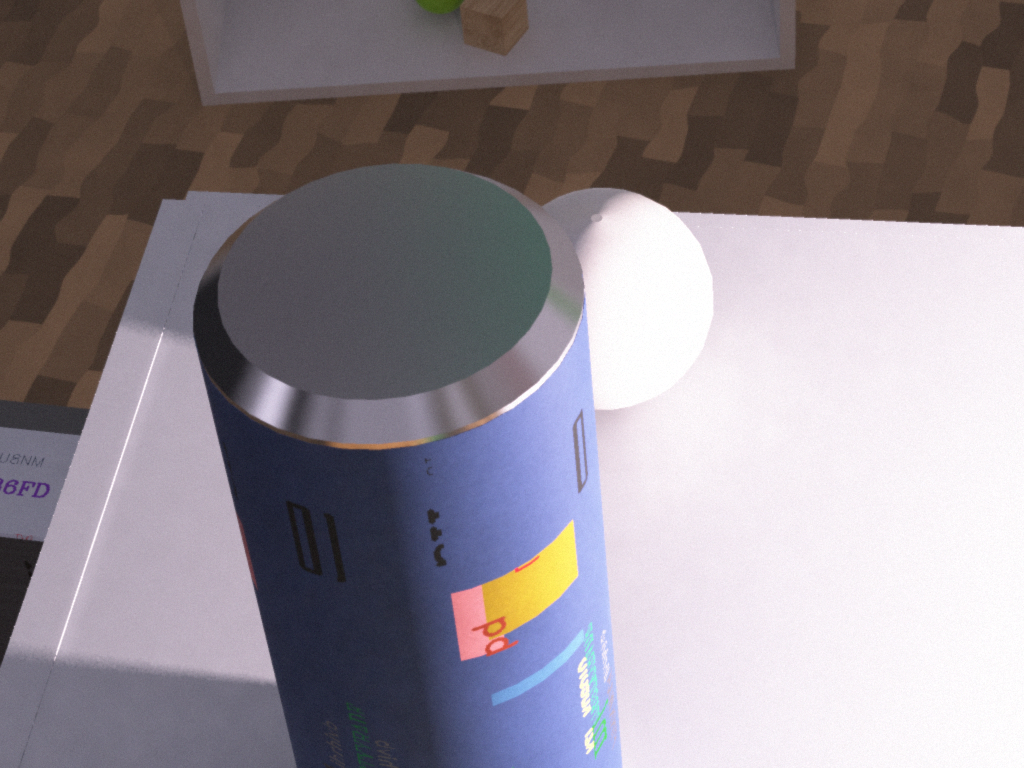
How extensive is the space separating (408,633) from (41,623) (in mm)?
143

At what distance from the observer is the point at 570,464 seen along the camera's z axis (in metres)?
0.350

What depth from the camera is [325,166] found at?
261.2 cm

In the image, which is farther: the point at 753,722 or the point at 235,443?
the point at 753,722

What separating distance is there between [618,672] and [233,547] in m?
0.080

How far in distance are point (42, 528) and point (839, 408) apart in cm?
31.2

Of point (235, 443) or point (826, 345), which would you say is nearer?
point (235, 443)

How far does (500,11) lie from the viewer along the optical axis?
2.657 m

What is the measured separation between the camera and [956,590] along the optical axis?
467 mm

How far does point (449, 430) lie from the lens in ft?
1.073

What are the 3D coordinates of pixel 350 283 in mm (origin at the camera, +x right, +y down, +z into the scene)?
(-22, -13, 341)

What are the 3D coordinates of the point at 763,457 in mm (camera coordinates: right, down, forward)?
(48, 14, 492)

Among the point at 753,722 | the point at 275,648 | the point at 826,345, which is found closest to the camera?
the point at 275,648

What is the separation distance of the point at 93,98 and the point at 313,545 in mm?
2427

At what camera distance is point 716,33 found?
8.808 feet

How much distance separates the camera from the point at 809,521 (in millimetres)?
481

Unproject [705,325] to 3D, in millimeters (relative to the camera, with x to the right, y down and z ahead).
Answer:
(37, -11, 488)

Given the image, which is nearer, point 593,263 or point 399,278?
point 399,278

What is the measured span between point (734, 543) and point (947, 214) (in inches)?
81.12

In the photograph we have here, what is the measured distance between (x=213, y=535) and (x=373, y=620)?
0.141 m

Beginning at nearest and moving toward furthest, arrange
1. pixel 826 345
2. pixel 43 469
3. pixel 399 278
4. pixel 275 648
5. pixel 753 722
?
pixel 399 278 → pixel 275 648 → pixel 753 722 → pixel 826 345 → pixel 43 469

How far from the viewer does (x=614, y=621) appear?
1.536ft

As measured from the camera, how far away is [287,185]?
8.518ft
